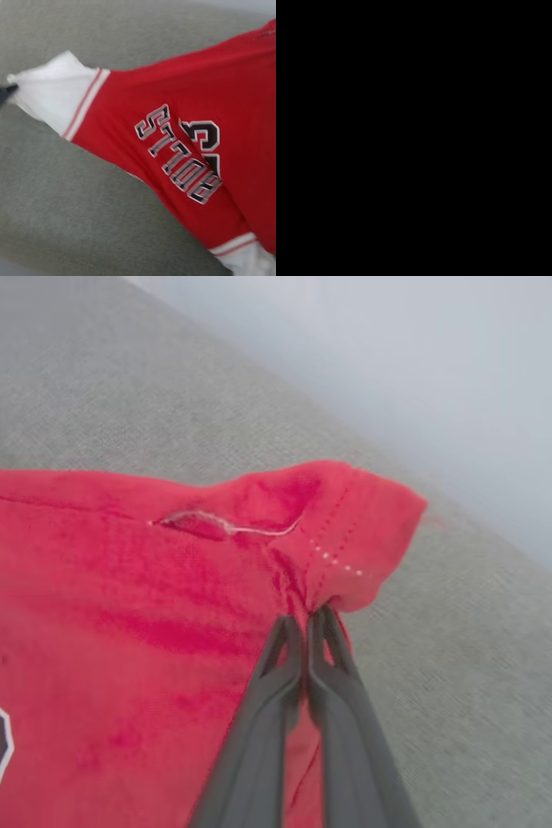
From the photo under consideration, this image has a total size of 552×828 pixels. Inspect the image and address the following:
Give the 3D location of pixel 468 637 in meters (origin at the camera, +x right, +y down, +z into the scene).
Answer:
(0.126, 0.056, 0.242)

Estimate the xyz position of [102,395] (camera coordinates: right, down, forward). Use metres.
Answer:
(-0.149, -0.135, 0.333)

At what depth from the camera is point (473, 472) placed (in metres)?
0.353

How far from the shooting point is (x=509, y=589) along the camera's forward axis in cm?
25.8

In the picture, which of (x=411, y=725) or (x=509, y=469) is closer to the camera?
(x=411, y=725)

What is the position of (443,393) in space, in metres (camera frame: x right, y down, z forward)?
(0.162, -0.153, 0.359)

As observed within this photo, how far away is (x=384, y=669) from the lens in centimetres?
23.2

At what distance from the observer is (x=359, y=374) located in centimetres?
39.6

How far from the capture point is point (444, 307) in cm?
30.1

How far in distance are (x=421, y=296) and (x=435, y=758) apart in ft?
1.138

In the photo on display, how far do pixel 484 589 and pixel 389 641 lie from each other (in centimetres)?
8.0

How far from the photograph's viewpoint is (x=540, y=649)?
241 millimetres

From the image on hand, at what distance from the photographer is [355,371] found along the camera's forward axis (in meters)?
0.397

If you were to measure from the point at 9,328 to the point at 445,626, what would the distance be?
19.05 inches

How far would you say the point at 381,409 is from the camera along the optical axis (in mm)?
386

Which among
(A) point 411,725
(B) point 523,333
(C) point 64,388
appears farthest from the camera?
(C) point 64,388

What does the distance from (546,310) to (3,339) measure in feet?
1.554

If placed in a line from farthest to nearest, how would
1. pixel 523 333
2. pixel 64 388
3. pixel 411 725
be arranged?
pixel 64 388, pixel 523 333, pixel 411 725

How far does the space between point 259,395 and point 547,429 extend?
0.251 metres

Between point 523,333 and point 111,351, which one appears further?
point 111,351

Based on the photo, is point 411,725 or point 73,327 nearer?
point 411,725

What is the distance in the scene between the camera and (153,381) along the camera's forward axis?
0.339 meters

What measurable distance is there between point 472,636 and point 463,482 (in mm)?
170
